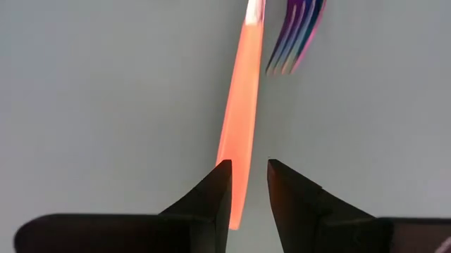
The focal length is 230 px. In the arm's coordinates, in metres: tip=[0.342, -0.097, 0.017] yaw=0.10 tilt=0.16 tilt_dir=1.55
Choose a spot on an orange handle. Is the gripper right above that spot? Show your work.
Orange handle: pixel (239, 126)
Spot straight below the gripper: (243, 150)
Error right in the image ≈ -0.003 m
Error up in the image ≈ 0.016 m
Image right, in the arm's axes = (cos(yaw), sin(yaw)) = (cos(0.10), sin(0.10)) = (0.995, 0.100)
Image up, in the arm's axes = (-sin(yaw), cos(yaw)) = (-0.100, 0.995)
Move = error right * image right + error up * image up = -0.003 * (0.995, 0.100) + 0.016 * (-0.100, 0.995) = (-0.005, 0.016) m
New position = tip + move = (0.342, -0.097) + (-0.005, 0.016) = (0.337, -0.081) m
Distance to move = sqrt((-0.005)^2 + 0.016^2) = 0.017 m
Lined up (within 0.02 m)? 0.017 < 0.02, so yes
